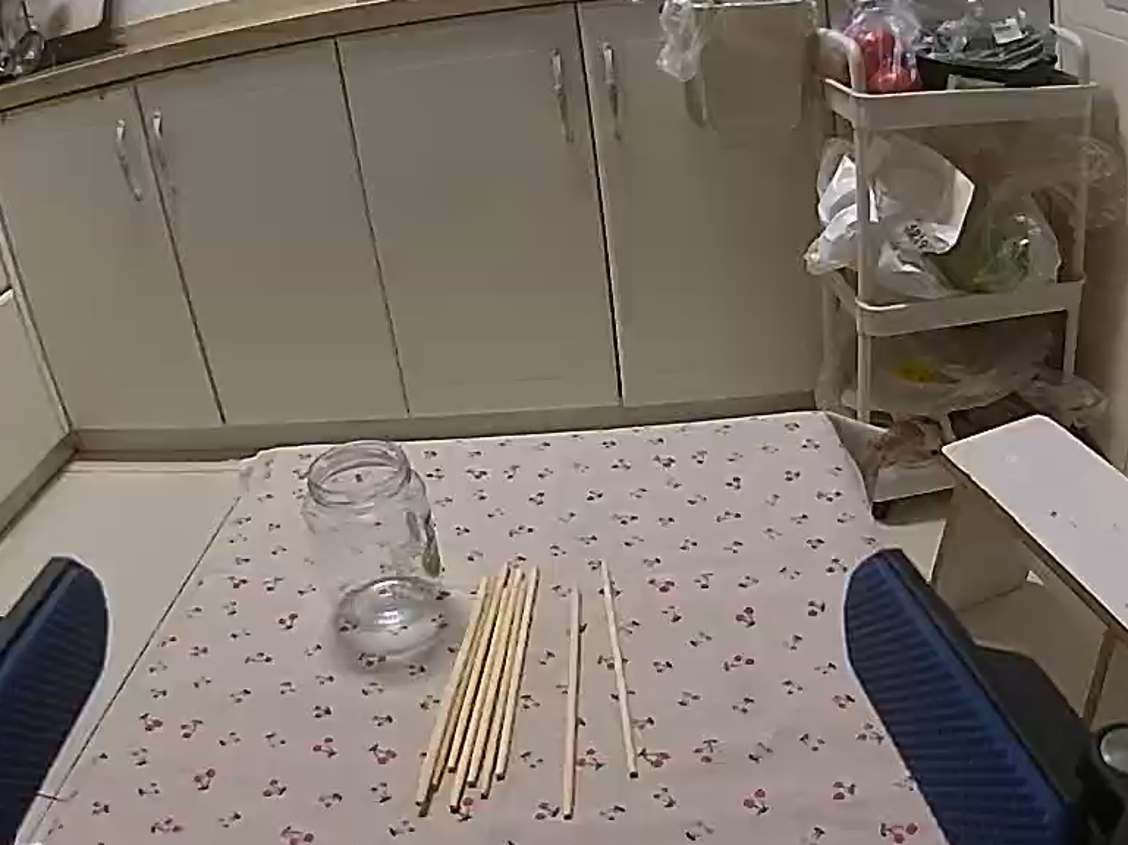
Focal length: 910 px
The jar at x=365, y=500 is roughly eight centimetres across.
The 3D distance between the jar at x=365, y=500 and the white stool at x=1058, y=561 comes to sixty-seven centimetres.
